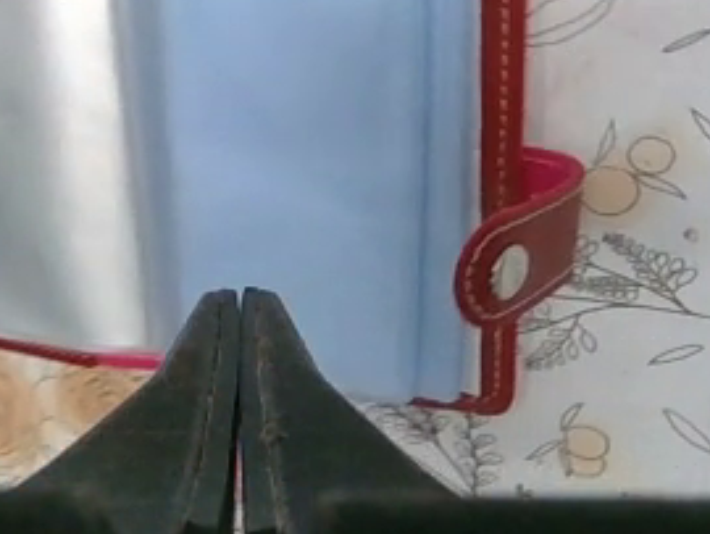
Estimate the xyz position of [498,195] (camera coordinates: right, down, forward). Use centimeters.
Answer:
(2.8, -1.5, 21.1)

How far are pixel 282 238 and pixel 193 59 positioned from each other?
4.3 centimetres

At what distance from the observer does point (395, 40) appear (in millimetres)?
198

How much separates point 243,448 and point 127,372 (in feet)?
0.583

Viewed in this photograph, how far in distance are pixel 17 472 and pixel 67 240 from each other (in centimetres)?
8.1

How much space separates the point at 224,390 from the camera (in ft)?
0.343

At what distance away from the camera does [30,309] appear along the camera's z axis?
0.258 m

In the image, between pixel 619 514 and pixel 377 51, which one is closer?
pixel 619 514

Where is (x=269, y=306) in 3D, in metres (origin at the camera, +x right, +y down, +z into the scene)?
(-0.012, 0.005, 0.140)

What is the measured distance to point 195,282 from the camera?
0.236 metres

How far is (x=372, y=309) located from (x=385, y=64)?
54 mm

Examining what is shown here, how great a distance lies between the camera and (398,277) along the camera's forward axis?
0.220 meters

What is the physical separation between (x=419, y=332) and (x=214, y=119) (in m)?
0.063

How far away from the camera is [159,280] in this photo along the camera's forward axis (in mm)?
242

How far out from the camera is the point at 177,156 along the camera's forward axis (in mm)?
224

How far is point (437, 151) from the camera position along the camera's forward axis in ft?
0.679

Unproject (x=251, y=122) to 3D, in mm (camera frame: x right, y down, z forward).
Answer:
(-22, -30, 213)

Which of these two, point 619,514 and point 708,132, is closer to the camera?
point 619,514

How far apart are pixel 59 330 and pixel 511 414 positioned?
11.2cm

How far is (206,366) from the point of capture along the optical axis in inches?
4.39
